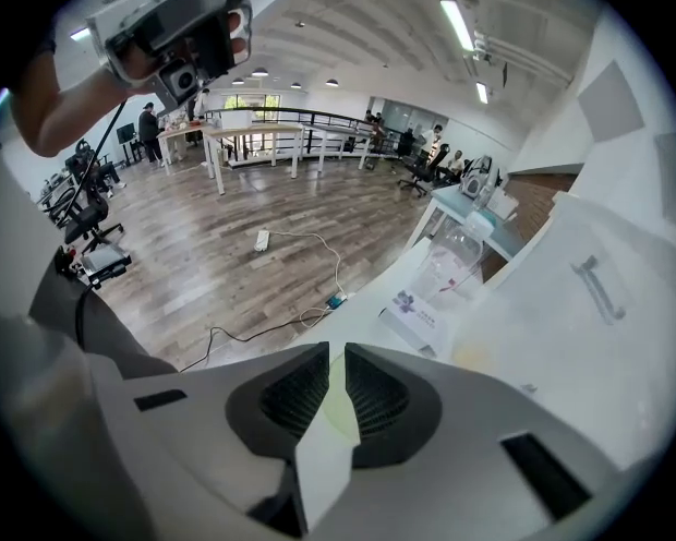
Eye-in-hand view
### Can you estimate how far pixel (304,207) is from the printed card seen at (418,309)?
1.80 metres

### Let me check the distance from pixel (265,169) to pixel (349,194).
1.48 metres

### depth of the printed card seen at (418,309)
0.26 metres

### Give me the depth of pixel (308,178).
2.33 metres

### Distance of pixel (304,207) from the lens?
1.79 metres

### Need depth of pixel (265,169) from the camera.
2.30 metres

